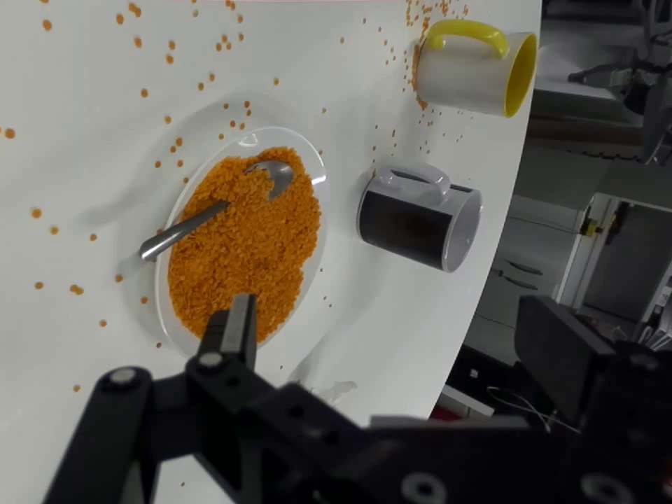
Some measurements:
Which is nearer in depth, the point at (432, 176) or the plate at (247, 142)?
plate at (247, 142)
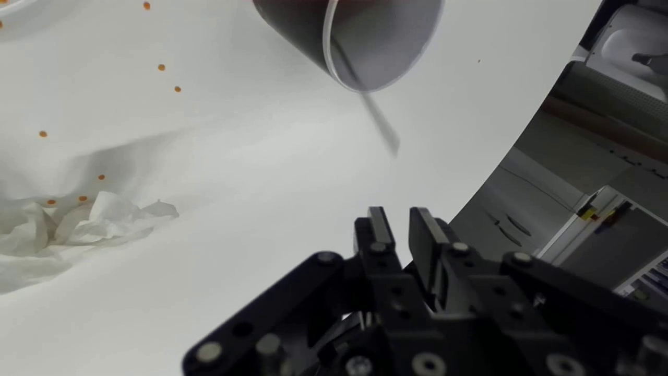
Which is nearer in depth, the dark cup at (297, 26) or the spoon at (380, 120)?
dark cup
